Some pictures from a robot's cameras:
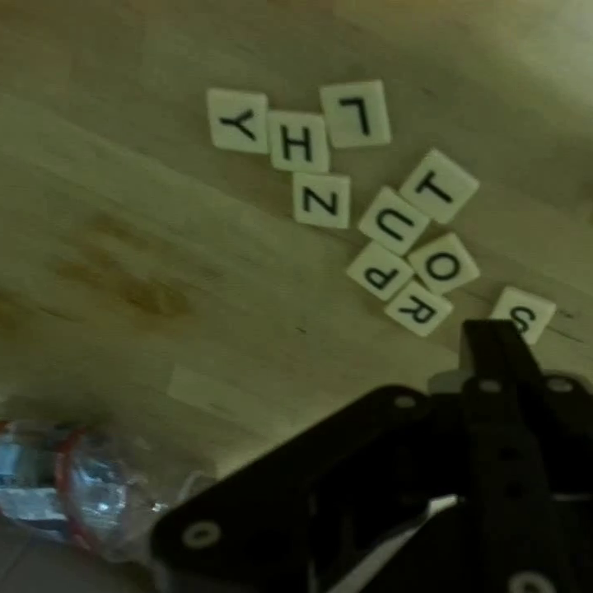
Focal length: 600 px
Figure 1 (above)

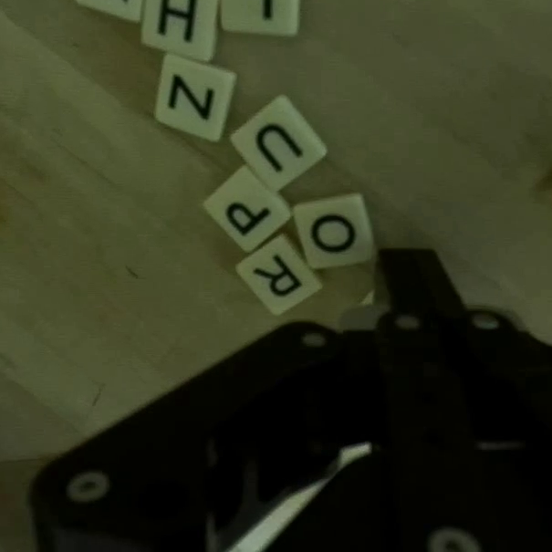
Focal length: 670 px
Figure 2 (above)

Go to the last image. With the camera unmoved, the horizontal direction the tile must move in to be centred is right.
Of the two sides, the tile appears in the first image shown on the right.
